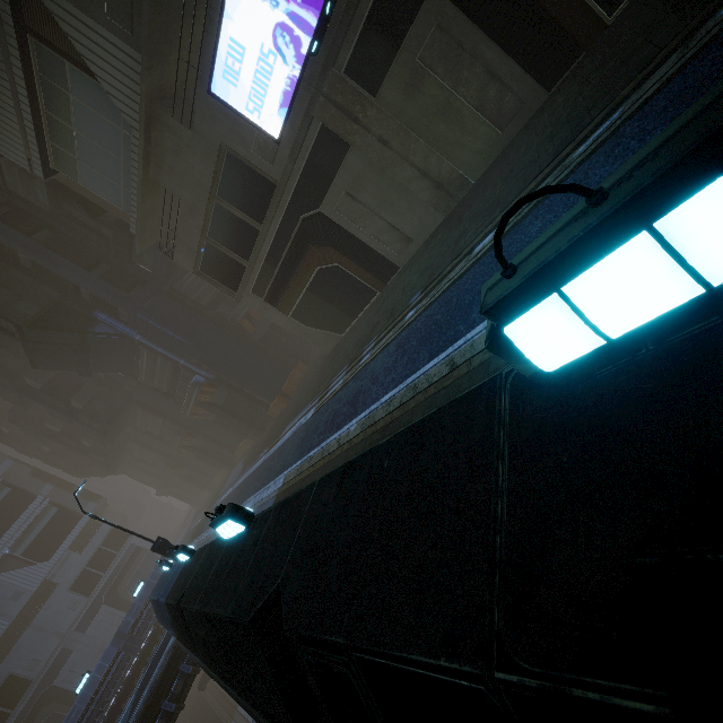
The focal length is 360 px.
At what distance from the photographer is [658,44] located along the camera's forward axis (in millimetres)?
6520

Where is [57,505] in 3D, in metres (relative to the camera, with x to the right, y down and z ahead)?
(-41.61, 19.69, 49.41)

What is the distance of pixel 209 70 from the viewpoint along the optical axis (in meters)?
12.8

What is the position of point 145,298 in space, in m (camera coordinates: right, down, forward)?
(-15.39, -4.46, 25.72)

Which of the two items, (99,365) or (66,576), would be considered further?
(66,576)

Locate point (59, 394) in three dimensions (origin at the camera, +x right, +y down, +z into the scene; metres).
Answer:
(-27.61, 3.05, 33.03)

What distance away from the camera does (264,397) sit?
28297 mm

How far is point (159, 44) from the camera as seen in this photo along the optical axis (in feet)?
42.0

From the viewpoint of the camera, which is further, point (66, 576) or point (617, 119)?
point (66, 576)

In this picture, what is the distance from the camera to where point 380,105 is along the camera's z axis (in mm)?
12117

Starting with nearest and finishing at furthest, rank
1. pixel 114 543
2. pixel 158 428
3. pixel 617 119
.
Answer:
1. pixel 617 119
2. pixel 158 428
3. pixel 114 543

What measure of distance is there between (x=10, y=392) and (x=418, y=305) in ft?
136

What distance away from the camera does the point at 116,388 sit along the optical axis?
35188 mm

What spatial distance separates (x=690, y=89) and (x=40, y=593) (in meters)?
68.6

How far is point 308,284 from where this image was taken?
1869cm

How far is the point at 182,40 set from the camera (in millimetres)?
13688

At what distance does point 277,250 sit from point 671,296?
18.3 meters

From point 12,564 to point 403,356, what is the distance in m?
60.0

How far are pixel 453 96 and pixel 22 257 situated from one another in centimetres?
2880

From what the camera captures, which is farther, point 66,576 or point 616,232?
point 66,576

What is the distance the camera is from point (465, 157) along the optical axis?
1252 cm

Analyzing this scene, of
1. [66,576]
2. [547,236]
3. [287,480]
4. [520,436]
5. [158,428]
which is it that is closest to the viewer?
[547,236]

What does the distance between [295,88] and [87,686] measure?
125 feet
